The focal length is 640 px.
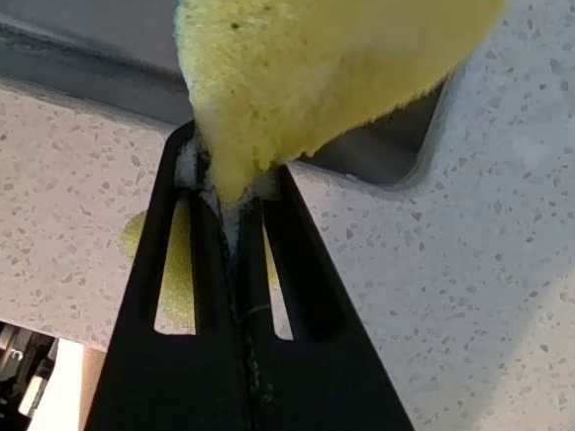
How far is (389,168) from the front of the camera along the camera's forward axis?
0.965 ft

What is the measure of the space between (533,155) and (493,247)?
0.041 m

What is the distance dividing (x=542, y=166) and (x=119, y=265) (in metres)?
0.181

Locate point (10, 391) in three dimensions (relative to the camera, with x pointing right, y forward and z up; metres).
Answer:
(-0.488, 1.068, -0.314)

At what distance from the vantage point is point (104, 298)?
271 millimetres

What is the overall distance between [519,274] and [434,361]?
0.051 meters

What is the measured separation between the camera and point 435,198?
28.1 centimetres

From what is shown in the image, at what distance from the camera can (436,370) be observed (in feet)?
0.978

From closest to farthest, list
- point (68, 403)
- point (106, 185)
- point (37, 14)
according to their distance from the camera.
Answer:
point (106, 185), point (37, 14), point (68, 403)

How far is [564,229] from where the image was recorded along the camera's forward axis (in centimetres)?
29.2

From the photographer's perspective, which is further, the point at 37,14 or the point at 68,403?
the point at 68,403

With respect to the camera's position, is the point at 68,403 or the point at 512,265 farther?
the point at 68,403

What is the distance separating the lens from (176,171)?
0.111 m

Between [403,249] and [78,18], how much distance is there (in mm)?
287

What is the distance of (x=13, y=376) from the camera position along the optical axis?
1.055 metres

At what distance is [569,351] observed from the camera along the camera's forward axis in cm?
30.4

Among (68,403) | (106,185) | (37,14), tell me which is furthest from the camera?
(68,403)

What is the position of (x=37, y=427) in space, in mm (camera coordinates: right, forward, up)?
(-425, 1040, -362)

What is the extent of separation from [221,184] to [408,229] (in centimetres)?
18.6

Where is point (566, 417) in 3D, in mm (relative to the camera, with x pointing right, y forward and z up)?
(118, 311, -87)

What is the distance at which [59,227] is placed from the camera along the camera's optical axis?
0.261 m
